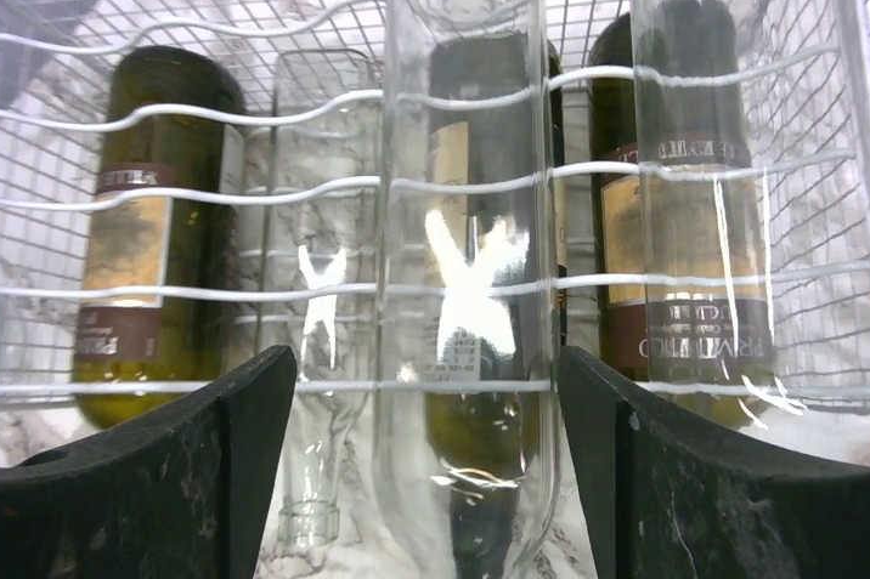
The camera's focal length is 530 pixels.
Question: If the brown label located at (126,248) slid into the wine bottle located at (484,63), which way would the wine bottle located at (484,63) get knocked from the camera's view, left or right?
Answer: Right

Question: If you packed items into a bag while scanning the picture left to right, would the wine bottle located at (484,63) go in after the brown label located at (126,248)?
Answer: Yes

